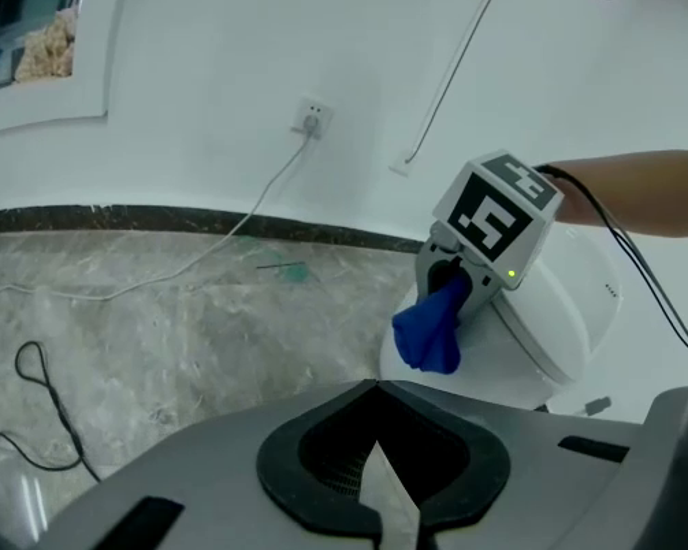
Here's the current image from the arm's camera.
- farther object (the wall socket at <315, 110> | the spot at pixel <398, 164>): The spot at pixel <398, 164>.
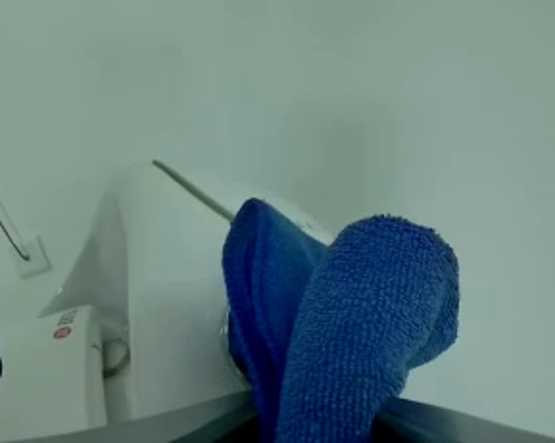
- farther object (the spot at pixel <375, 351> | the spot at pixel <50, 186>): The spot at pixel <50, 186>.
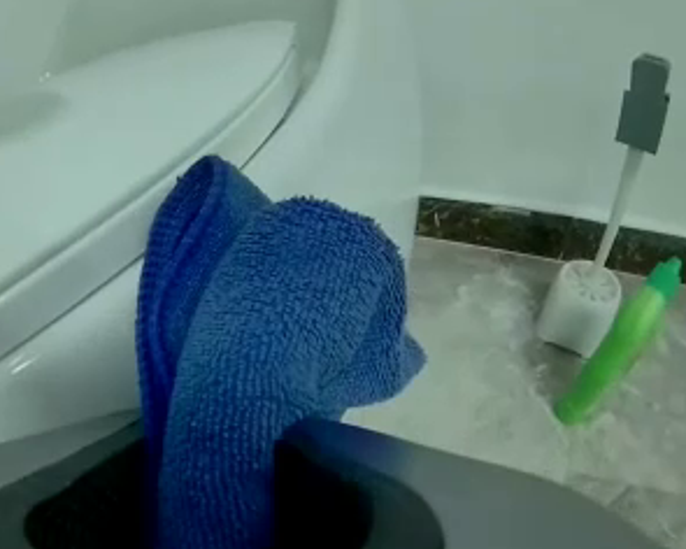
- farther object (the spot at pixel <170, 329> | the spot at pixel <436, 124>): The spot at pixel <436, 124>.
